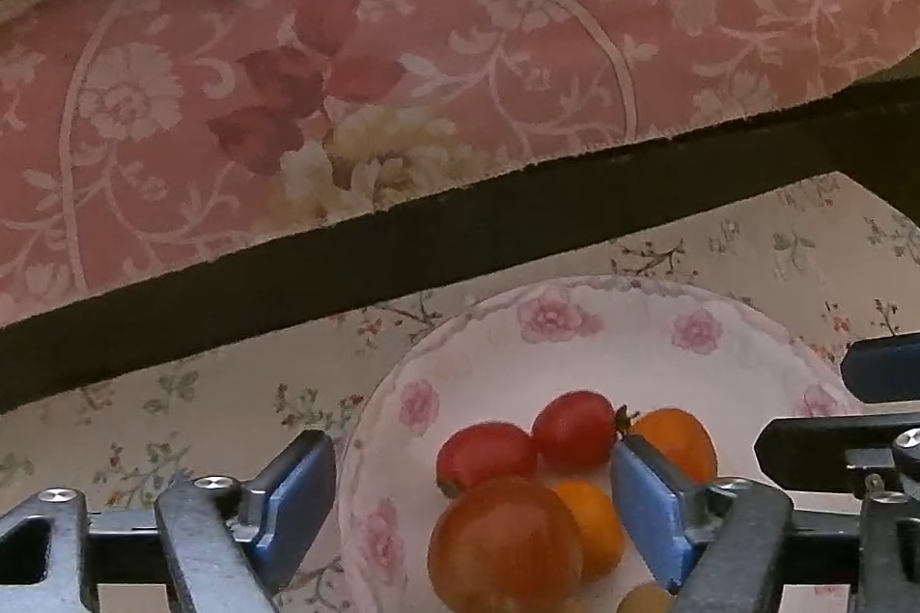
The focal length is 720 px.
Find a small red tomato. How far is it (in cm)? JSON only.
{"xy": [482, 451], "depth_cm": 23.5}
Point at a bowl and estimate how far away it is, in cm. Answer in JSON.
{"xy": [649, 343], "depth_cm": 28.5}
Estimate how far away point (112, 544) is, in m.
0.092
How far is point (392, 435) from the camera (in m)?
0.251
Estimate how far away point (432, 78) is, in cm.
28.4
